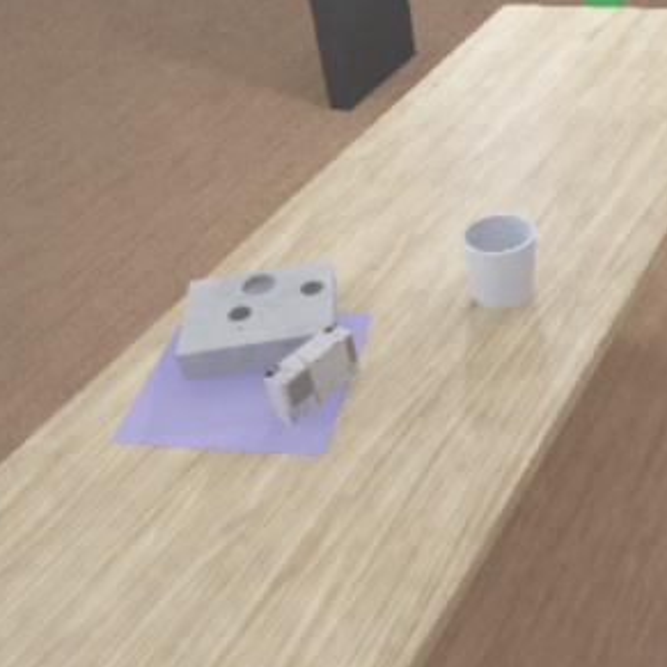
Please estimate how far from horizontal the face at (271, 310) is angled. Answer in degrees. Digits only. 0
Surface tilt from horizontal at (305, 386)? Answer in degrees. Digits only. 89
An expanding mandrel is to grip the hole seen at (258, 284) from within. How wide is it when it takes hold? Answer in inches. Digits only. 2
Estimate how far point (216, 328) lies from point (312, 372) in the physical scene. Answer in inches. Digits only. 7
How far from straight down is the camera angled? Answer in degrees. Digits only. 52
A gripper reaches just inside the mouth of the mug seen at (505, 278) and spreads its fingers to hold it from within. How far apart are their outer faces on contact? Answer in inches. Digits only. 3
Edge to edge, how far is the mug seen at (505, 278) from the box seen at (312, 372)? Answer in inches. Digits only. 7
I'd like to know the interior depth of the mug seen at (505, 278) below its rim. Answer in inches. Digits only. 3
